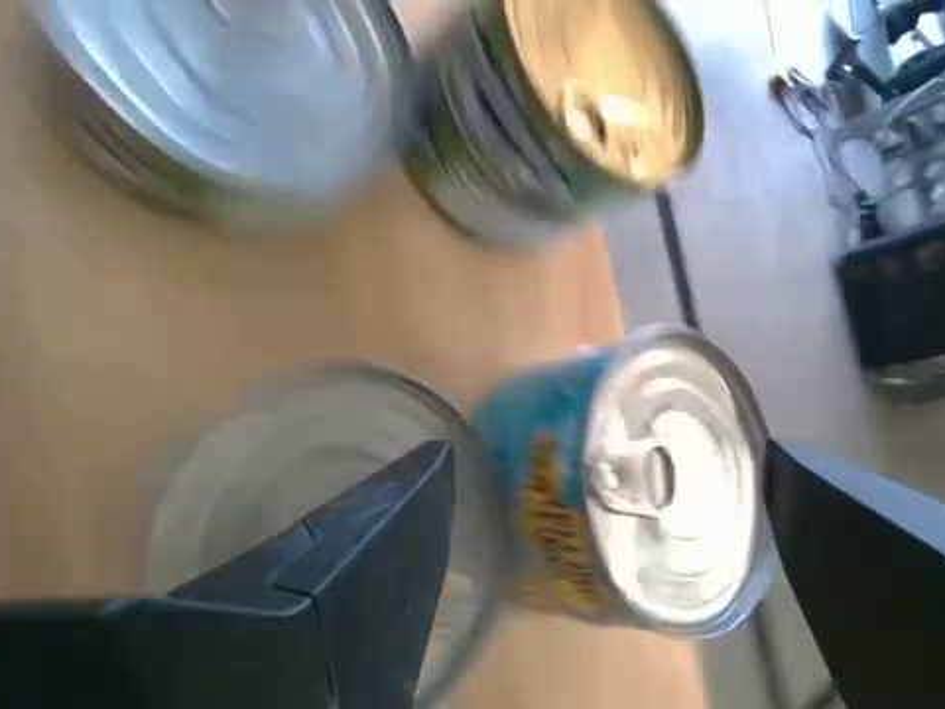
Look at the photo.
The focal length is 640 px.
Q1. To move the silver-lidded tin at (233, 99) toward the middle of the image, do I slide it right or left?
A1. right

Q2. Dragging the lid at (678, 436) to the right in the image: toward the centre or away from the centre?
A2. away from the centre

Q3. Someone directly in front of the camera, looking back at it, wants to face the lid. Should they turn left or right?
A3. left

